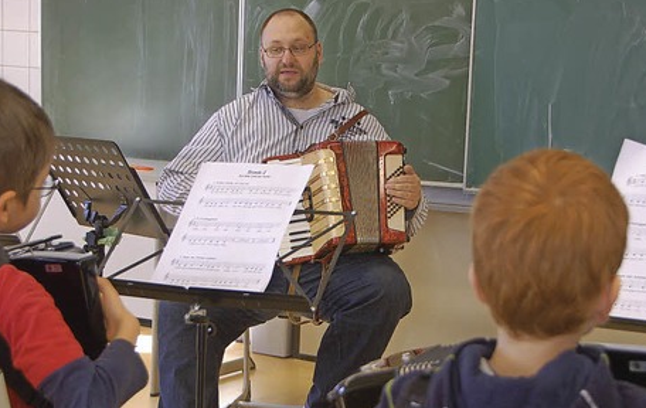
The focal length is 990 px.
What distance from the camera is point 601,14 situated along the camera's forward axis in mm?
3081

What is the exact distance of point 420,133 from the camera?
342 cm

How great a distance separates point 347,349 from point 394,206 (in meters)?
0.44

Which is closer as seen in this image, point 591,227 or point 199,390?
point 591,227

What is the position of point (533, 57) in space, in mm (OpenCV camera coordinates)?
(680, -474, 3190)

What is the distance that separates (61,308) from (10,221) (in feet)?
0.47

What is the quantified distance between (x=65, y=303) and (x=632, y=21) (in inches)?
86.9

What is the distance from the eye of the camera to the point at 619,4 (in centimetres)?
305

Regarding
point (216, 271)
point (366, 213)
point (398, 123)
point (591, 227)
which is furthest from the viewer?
point (398, 123)

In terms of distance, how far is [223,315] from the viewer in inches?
115

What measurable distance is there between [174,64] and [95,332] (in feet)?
8.38

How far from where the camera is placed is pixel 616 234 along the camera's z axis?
3.24ft

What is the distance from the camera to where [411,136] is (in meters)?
3.44

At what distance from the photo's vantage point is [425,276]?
11.8 feet

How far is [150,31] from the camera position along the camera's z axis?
3915 mm

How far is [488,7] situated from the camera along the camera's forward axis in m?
3.23

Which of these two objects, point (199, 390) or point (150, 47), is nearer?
point (199, 390)

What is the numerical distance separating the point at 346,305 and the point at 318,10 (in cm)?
120

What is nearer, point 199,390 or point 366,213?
point 199,390

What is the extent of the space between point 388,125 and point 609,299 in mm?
2461

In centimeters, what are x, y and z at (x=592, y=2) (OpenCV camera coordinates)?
(84, -63, 308)

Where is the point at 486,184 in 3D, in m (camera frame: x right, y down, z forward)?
(0.17, -0.02, 1.04)

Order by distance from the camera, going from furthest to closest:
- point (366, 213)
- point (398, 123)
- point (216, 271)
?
point (398, 123) → point (366, 213) → point (216, 271)
